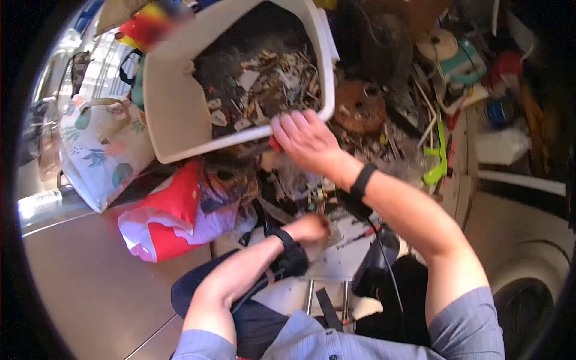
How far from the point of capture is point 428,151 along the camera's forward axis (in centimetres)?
47.8

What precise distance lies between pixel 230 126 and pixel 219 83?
0.19m

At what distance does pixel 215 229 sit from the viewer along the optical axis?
0.48 meters

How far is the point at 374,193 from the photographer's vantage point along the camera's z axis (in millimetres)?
271

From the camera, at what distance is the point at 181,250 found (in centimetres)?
37.7

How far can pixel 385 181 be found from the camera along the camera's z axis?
26.4 centimetres

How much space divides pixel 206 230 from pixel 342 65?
68.7cm

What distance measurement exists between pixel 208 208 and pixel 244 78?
0.47 meters

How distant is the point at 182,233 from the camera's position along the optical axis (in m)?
0.37

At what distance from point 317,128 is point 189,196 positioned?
1.147ft

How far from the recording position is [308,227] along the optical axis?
0.44m

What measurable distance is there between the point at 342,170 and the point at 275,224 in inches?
15.26

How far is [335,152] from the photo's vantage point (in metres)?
0.31

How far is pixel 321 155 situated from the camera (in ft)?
1.04

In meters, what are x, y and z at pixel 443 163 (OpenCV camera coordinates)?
(0.475, -0.076, 0.472)

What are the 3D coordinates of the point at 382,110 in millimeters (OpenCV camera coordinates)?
(256, -237, 502)

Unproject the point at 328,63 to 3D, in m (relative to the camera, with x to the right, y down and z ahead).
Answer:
(0.053, -0.228, 0.288)
